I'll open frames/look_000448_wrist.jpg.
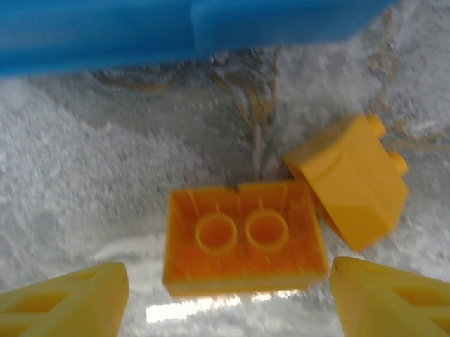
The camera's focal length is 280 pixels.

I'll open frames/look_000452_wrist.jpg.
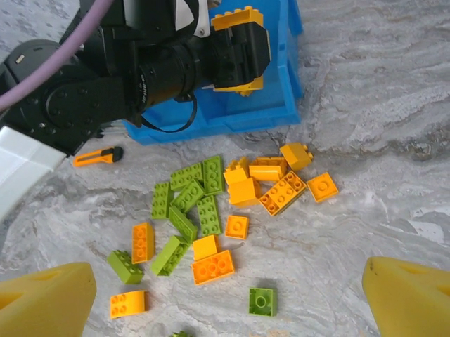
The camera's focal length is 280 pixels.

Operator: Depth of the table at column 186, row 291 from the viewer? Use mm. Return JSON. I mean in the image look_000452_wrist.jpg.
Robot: {"value_mm": 417}
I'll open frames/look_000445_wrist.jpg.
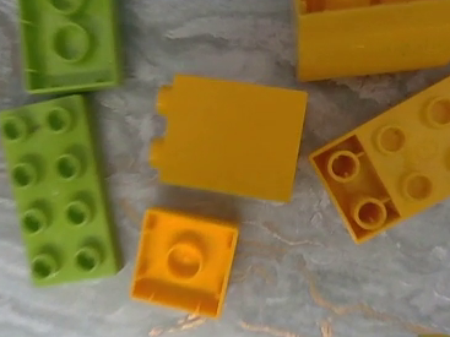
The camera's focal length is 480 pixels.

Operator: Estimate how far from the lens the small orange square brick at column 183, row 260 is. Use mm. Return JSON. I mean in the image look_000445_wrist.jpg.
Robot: {"value_mm": 161}
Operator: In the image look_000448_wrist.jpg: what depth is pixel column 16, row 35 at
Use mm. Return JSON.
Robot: {"value_mm": 62}
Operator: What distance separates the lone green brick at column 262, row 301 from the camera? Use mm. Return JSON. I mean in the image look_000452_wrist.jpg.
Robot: {"value_mm": 349}
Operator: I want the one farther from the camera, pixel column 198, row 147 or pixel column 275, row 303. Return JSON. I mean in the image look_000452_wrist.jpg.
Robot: {"value": "pixel column 198, row 147"}
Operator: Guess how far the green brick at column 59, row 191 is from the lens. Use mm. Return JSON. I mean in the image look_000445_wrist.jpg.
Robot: {"value_mm": 164}
